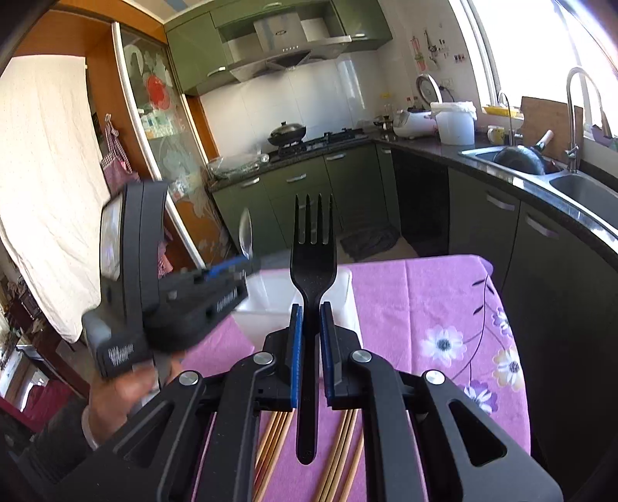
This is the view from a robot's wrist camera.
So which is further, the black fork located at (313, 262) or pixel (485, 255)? Pixel (485, 255).
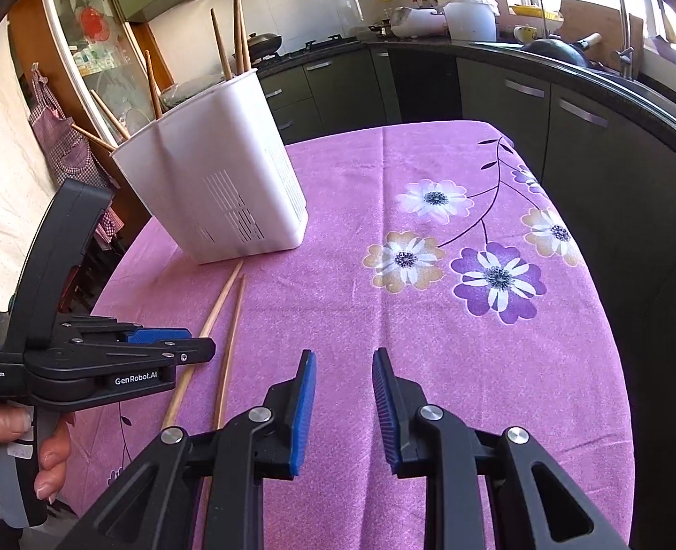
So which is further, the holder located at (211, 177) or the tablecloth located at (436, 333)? The holder.
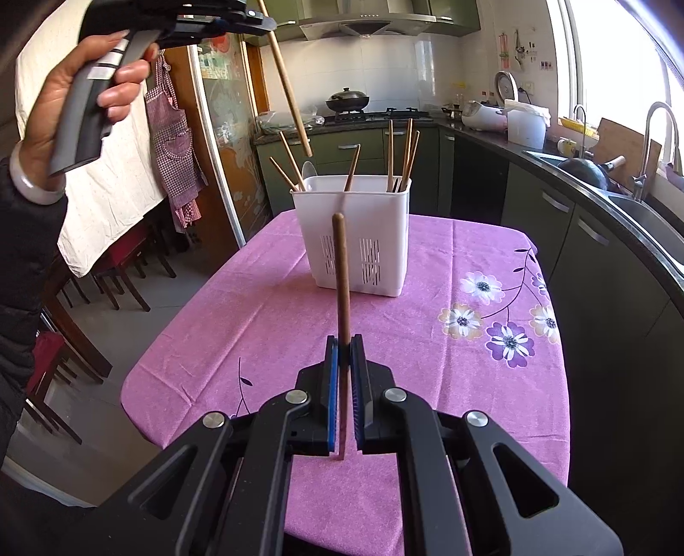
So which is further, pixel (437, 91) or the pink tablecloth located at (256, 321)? Pixel (437, 91).
